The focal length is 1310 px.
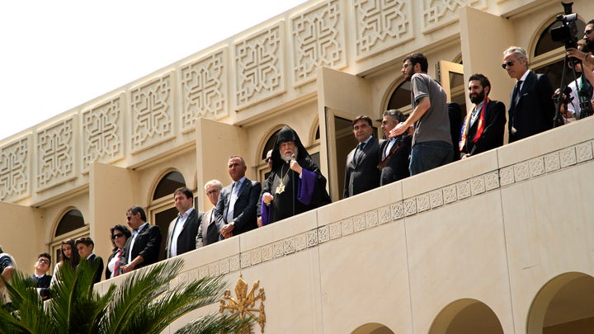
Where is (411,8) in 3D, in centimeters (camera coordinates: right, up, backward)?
(165, 229, -1898)

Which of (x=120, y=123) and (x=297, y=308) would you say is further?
(x=120, y=123)

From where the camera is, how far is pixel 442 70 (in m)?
17.9

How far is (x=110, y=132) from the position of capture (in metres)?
23.8

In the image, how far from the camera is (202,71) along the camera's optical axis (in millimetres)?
22203

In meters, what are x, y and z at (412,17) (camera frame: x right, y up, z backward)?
(1.66, 2.16, -18.97)

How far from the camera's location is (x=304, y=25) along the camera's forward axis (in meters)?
20.6

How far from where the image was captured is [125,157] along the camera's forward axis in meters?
23.5

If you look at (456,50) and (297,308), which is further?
(456,50)

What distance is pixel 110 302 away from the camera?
1435 cm

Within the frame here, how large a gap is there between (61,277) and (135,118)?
933cm

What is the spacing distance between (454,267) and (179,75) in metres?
10.3

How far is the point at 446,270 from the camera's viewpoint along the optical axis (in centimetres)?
1336

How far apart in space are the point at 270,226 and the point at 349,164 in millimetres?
1201

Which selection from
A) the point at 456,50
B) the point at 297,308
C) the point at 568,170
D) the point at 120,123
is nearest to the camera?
the point at 568,170

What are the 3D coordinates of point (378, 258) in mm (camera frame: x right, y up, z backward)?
(878, -989, -14188)

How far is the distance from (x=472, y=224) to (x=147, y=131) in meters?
10.8

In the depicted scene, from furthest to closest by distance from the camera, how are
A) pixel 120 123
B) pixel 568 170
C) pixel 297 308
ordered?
pixel 120 123, pixel 297 308, pixel 568 170

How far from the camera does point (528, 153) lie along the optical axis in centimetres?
1276

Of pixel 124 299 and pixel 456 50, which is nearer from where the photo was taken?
pixel 124 299

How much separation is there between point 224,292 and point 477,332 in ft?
10.0

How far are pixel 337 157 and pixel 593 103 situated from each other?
655 centimetres

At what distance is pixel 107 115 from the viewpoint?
940 inches
